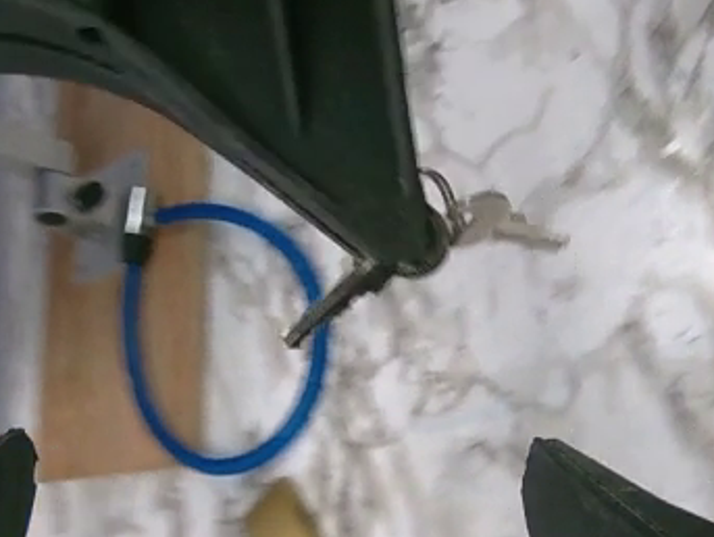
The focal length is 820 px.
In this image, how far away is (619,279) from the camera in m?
0.41

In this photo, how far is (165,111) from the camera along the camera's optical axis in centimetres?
19.5

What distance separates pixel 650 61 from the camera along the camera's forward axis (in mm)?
433

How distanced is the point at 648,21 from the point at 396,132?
312 millimetres

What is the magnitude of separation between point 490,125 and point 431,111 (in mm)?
46

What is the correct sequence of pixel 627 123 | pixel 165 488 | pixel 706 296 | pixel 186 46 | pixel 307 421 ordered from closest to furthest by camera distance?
1. pixel 186 46
2. pixel 706 296
3. pixel 627 123
4. pixel 307 421
5. pixel 165 488

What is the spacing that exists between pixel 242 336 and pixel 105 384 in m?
0.15

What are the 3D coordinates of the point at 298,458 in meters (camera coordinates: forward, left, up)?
(0.519, 0.038, -0.124)

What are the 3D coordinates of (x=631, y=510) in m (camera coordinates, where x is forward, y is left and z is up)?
(0.106, -0.036, -0.032)

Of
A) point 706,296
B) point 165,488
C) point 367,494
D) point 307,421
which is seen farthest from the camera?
point 165,488

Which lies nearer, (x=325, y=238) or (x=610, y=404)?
(x=610, y=404)

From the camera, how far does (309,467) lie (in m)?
0.51

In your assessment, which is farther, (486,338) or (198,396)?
(198,396)

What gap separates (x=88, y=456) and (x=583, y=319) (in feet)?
1.39

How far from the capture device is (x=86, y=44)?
176 millimetres

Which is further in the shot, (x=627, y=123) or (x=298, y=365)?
(x=298, y=365)

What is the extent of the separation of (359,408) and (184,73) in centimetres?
34.8

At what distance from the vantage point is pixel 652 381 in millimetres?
390

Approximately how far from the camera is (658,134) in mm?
420

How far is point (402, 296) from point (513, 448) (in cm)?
11.8

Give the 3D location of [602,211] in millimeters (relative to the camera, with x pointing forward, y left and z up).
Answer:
(428, -125, 28)

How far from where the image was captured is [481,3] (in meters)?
0.51

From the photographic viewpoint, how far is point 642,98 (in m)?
0.43
